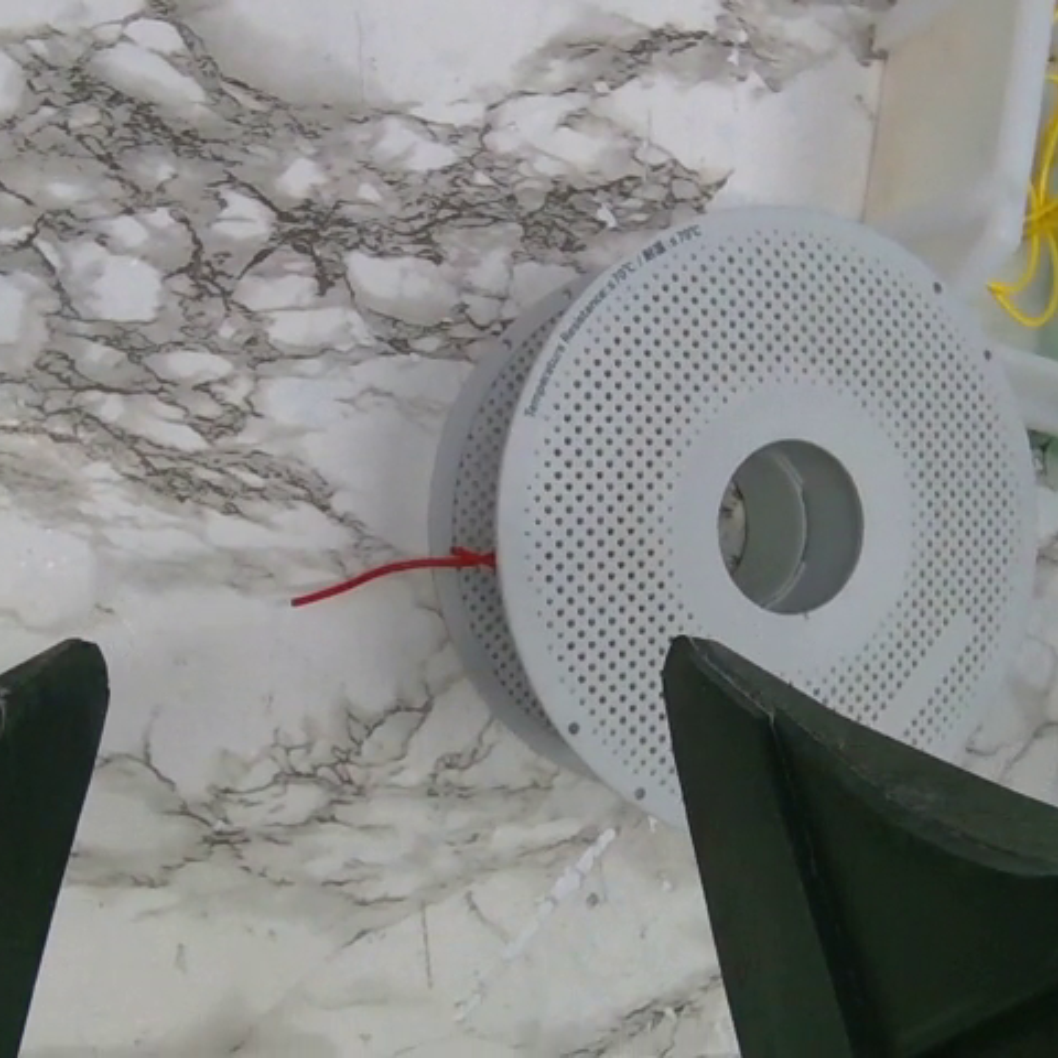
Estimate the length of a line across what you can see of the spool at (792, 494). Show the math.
Real size ≈ 20.6 cm
Endpoints: (438, 587), (1025, 433)
Size in pixels = √((1025 − 438)² + (587 − 433)²) = 607 px
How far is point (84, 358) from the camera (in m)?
0.296
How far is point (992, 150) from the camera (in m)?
0.311
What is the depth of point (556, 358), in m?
0.271
